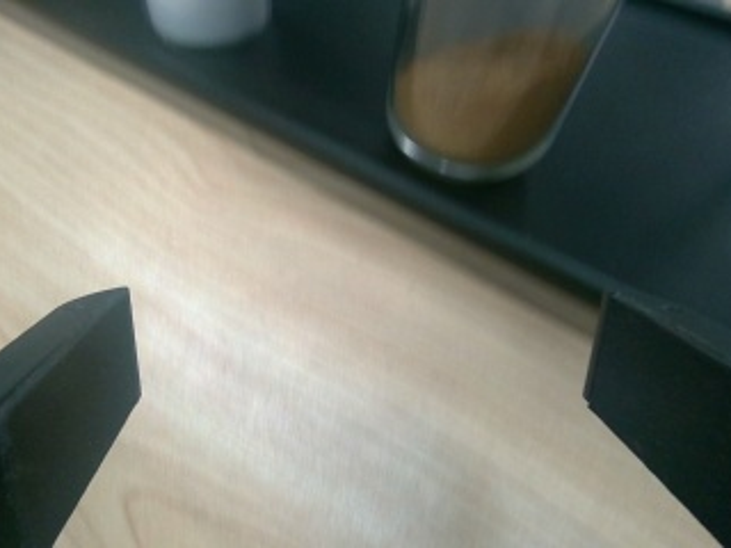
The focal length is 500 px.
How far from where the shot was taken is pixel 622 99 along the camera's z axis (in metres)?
0.197

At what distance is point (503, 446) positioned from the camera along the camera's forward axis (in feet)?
0.420

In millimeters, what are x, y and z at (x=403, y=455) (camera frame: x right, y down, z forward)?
(9, 45, 124)

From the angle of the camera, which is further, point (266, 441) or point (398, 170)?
point (398, 170)

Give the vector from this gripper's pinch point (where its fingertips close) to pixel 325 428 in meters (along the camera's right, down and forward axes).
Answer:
(-0.008, 0.032, 0.012)

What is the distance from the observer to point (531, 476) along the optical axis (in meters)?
0.125

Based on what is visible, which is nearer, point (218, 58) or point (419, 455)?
point (419, 455)

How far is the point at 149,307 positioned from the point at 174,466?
47 mm

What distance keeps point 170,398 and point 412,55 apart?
4.73 inches

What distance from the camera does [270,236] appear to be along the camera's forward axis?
6.17 inches

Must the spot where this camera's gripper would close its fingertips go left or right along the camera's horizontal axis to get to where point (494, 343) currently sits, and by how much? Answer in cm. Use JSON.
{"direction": "right", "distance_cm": 3.8}

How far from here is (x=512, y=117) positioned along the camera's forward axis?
150 millimetres

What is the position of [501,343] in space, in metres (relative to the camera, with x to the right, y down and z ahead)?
(0.038, 0.020, 0.144)

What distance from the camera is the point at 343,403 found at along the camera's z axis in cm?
12.9

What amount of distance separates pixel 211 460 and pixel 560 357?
9.8cm

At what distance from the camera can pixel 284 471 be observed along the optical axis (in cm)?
11.8

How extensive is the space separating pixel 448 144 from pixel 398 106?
0.071 ft

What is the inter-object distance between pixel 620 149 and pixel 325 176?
0.339 feet

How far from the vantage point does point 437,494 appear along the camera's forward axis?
0.120 metres

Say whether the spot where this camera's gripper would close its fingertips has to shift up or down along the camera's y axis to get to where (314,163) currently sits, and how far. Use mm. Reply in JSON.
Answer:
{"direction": "up", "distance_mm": 46}

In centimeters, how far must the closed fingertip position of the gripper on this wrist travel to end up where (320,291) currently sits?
3.6

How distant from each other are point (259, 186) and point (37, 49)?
0.417ft

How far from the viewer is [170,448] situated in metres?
0.121

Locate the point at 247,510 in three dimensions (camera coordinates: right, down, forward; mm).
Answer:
(-28, 56, 114)

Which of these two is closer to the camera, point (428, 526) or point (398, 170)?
point (428, 526)
